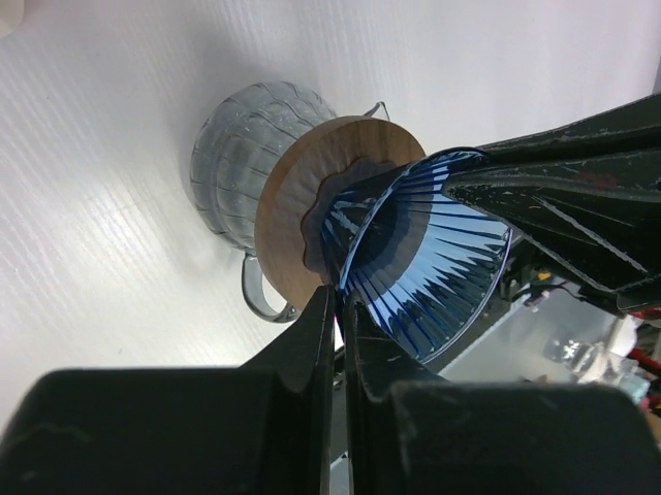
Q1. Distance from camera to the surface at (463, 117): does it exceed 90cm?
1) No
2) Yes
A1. 1)

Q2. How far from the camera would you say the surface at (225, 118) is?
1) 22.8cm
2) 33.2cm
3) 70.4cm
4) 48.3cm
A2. 1)

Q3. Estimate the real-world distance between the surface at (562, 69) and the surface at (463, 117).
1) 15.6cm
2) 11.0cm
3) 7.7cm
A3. 1)

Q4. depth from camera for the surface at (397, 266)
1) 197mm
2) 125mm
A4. 1)

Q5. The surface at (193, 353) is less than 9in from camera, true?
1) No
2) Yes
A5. 1)

